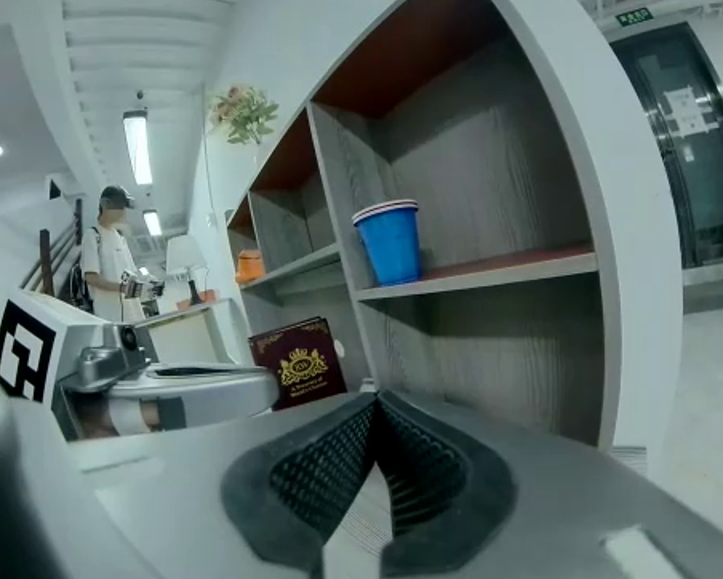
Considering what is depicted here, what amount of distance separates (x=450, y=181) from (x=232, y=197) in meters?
1.189

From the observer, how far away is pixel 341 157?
12.12 inches

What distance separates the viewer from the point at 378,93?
0.289 metres

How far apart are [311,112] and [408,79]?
0.472ft

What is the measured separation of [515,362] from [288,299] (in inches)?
26.72

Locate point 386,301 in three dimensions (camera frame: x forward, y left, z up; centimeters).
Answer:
(33.5, -3.4, -1.7)

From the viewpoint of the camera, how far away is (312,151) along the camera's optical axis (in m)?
0.425

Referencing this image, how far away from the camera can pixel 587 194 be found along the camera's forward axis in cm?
10.8

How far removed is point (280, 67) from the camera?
0.522 metres

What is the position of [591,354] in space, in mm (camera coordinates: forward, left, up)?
(211, -269, -80)

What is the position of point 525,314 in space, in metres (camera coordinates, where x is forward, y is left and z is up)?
(0.269, -0.208, -0.033)

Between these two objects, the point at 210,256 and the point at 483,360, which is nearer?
the point at 483,360

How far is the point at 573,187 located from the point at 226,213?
0.909 m

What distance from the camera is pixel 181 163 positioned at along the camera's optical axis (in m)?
2.428

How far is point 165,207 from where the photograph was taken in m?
3.198

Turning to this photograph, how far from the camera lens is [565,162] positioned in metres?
0.189

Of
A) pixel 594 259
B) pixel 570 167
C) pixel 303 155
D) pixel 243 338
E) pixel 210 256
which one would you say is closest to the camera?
pixel 594 259

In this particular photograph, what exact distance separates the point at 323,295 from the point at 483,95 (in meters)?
0.524

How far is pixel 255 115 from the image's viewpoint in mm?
516

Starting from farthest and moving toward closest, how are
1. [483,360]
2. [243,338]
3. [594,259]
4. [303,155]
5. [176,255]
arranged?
1. [243,338]
2. [176,255]
3. [303,155]
4. [483,360]
5. [594,259]

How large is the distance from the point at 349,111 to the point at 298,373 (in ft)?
1.581

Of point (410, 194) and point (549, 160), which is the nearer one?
point (549, 160)
